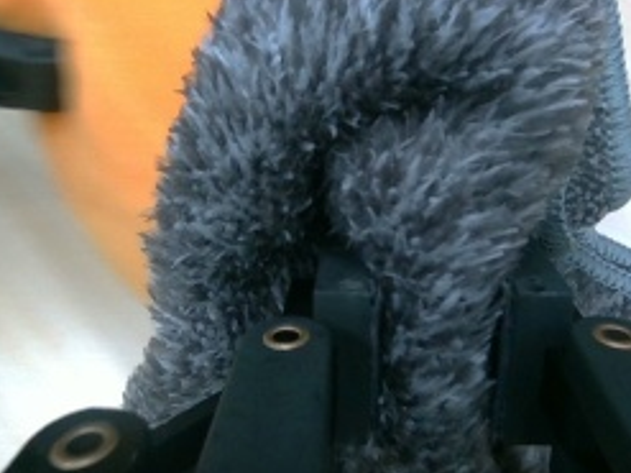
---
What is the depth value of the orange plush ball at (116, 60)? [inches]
5.0 inches
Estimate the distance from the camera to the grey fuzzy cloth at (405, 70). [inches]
2.7 inches
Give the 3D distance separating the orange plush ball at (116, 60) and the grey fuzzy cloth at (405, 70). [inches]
3.2 inches
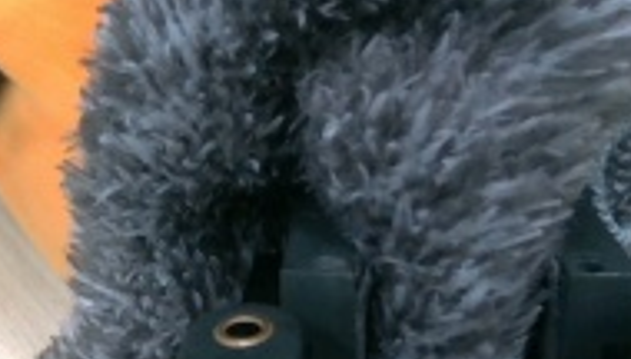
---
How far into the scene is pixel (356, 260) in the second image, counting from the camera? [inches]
3.1 inches
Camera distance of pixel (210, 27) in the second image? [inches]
3.0 inches
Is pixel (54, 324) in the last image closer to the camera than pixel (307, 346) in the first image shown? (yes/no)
no
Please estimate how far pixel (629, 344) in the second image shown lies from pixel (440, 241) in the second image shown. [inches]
0.9 inches
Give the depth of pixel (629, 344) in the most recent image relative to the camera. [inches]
2.8 inches
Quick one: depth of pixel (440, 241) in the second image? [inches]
2.9 inches
